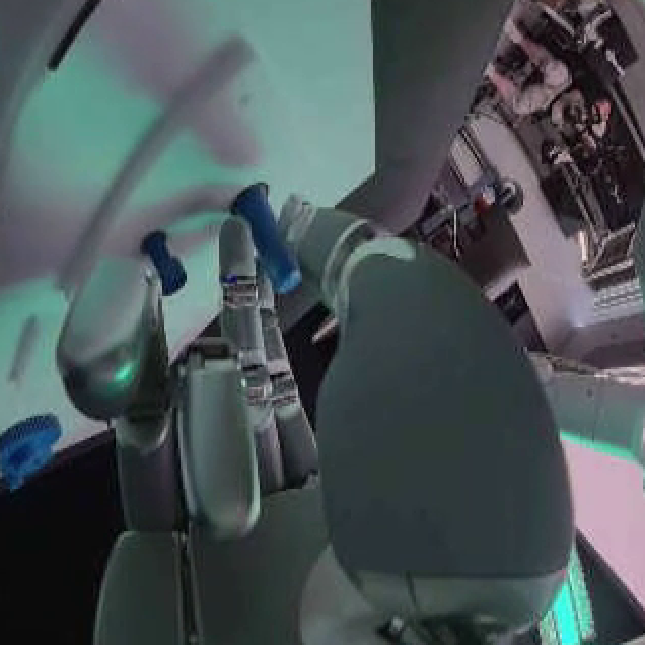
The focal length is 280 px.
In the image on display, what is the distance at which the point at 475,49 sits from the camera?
0.447 ft

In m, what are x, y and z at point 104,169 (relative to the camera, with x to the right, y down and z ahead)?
(-0.067, -0.037, 0.063)

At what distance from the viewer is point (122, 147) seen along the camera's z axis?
2.46 inches

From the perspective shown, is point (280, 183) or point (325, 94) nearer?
point (325, 94)

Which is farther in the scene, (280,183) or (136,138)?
(280,183)

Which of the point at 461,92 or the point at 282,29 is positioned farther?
the point at 461,92

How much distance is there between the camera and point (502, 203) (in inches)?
52.60

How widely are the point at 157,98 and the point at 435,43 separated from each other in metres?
0.144

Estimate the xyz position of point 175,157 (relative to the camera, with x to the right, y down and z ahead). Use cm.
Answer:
(-5.1, -4.6, 8.0)

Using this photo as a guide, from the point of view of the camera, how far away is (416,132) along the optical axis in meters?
0.203

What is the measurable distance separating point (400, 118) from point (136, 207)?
6.62 inches

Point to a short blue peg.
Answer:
(268, 236)

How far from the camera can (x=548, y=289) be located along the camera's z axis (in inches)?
93.22

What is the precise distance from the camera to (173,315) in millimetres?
173

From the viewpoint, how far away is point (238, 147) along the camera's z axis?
0.097m

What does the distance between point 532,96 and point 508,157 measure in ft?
2.756

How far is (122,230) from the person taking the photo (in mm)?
86

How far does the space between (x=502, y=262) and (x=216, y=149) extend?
1.636m
